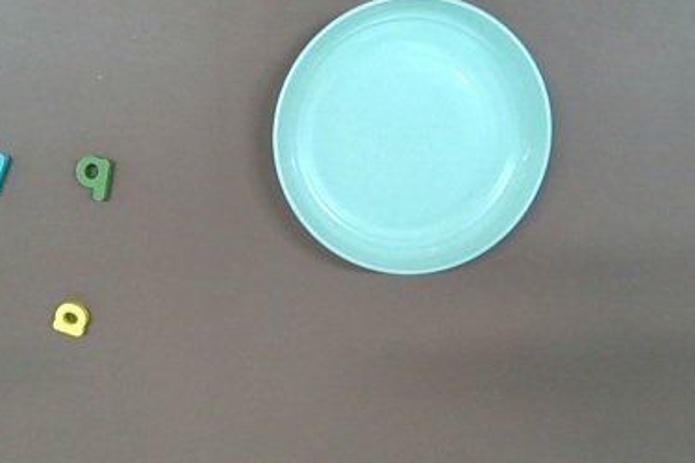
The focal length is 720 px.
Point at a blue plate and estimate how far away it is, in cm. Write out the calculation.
Pixel: (414, 115)
Edges: (273, 134), (551, 134)
Apparent span = 551 − 273 = 278 px
Physical span ≈ 19.8 cm
Distance = focal length × physical span ÷ apparent span = 720 × 19.8 ÷ 278 = 51.3 cm
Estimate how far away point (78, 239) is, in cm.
55.7
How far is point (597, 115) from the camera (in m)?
0.530
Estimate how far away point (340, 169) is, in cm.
53.6
